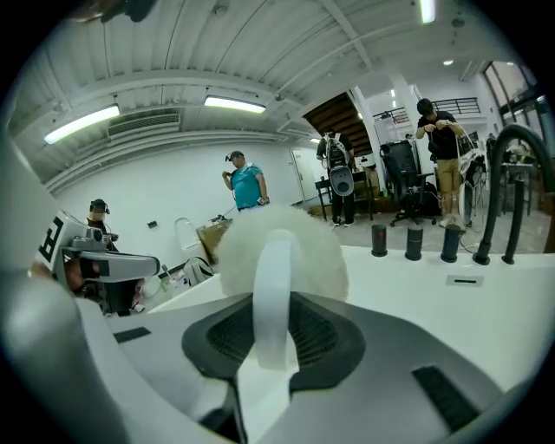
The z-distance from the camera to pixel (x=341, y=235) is 184 cm.
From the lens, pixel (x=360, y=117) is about 240 cm away.
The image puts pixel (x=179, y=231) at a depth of 207 cm.
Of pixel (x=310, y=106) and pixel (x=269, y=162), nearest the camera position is pixel (x=310, y=106).
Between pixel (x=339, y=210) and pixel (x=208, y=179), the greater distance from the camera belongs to pixel (x=208, y=179).
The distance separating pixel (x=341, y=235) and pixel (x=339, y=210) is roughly 52 cm.
